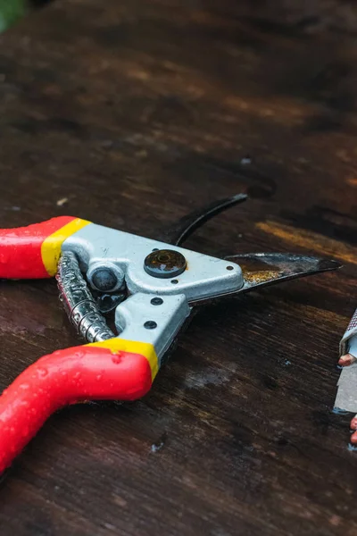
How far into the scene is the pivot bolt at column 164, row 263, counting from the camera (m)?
0.388 m

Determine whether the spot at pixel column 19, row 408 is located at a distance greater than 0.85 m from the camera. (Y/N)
N

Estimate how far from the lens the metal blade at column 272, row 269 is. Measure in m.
0.395 m

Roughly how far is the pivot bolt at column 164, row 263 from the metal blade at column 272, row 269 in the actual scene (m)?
0.041 m

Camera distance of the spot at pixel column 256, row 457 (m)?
0.356 m

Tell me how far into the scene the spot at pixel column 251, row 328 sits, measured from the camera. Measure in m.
0.402 m

